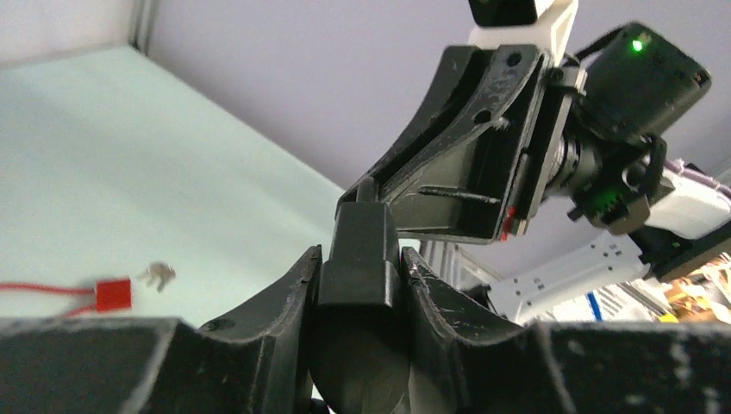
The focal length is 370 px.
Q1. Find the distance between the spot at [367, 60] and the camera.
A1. Looks like 68.4 centimeters.

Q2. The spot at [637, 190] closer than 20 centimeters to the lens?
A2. no

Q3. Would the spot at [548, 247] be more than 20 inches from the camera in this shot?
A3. yes

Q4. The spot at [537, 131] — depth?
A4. Somewhere near 19.4 centimeters.

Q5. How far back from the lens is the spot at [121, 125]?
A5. I'd say 57.4 centimeters.

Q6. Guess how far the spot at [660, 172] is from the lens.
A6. Roughly 25.4 centimeters from the viewpoint.

